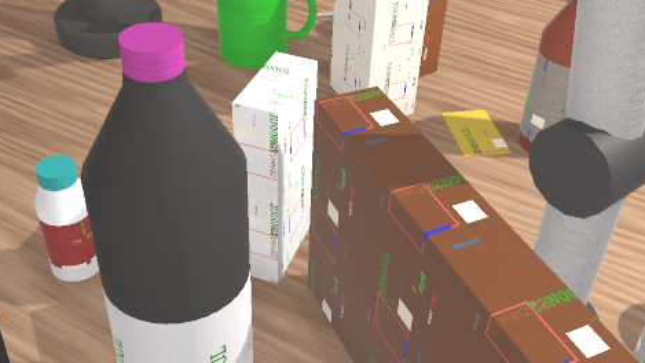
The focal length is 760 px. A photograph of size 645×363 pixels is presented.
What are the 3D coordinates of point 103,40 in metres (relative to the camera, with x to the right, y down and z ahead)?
(-0.264, -0.171, 0.933)

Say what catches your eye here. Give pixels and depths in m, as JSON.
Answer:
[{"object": "box", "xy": [277, 158], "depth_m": 0.582}, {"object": "card", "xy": [475, 134], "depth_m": 0.858}]

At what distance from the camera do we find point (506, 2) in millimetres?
1129

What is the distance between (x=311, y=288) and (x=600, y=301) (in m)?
0.254

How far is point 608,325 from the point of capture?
64.6 centimetres

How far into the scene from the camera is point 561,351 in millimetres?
376

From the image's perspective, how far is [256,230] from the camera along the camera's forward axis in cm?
63.7

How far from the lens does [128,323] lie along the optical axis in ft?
1.444

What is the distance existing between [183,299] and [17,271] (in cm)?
31.3

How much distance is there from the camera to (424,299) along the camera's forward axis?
18.13 inches

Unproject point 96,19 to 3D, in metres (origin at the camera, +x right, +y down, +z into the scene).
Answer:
(-0.276, -0.198, 0.946)

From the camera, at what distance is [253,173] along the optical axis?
60.0cm

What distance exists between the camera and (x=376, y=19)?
78.2cm
